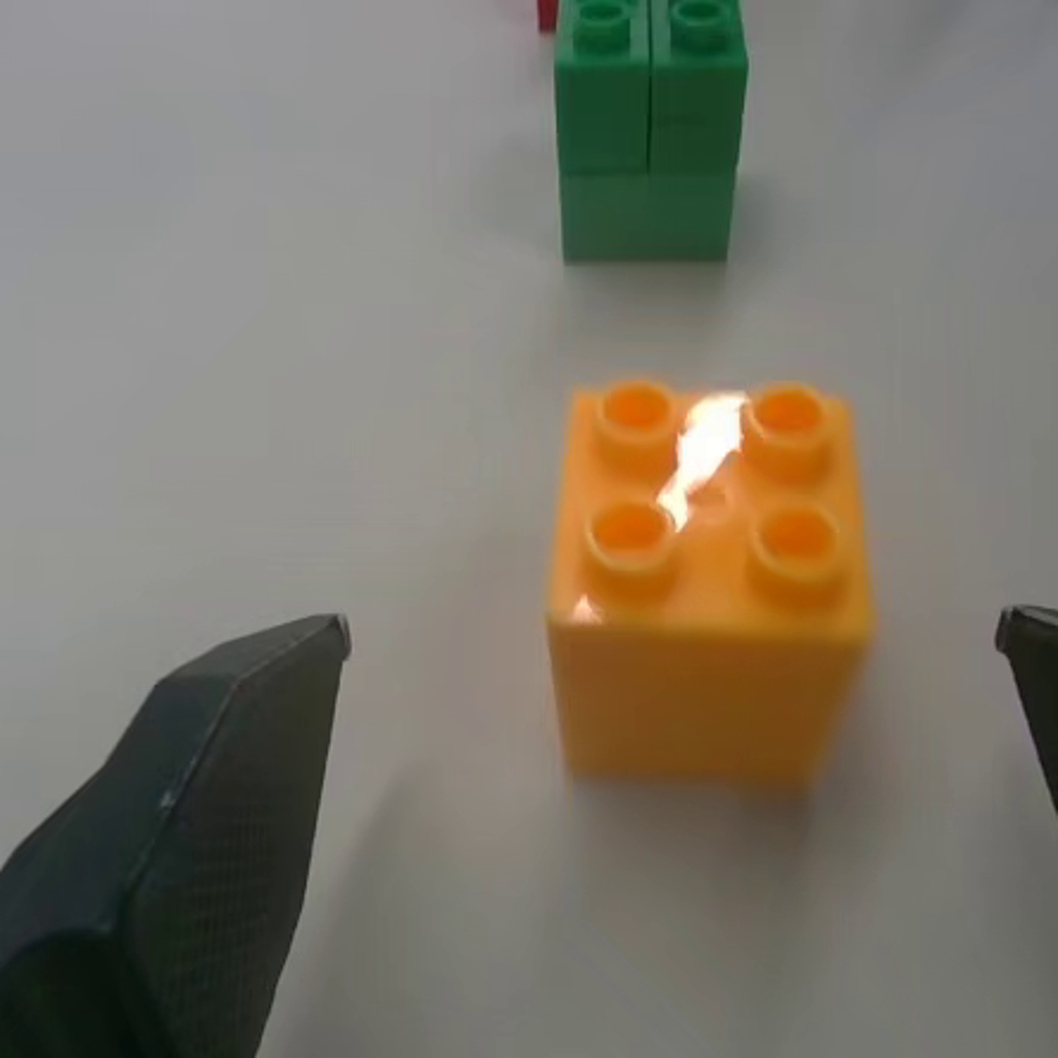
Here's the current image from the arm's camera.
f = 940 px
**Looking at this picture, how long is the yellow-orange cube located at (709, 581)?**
About 4.5 centimeters.

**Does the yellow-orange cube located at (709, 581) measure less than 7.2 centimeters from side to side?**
Yes.

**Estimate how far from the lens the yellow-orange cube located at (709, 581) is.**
About 9.2 centimeters.

